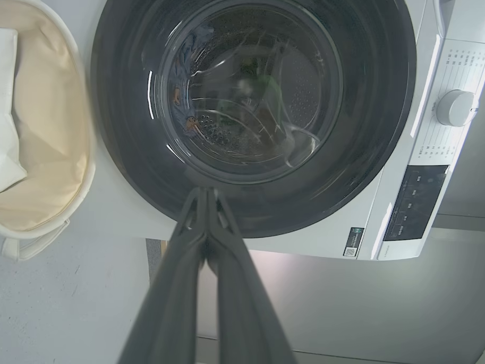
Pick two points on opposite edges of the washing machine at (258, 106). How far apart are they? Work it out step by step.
True span ≈ 60.2 cm
Edges: (91, 94), (469, 123)
Apparent span = √((469 - 91)² + (123 - 94)²) = 379 px
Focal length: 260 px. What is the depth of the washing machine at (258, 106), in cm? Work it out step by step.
Distance = focal length × true span / apparent span = 260 × 60.2 / 379 = 41.3 cm
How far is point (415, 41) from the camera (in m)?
0.339
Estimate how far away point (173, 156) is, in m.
0.476
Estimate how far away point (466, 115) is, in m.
0.385
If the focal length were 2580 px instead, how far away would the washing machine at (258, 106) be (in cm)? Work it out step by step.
Distance = focal length × true span / apparent span = 2580 × 60.2 / 379 = 409.8 cm
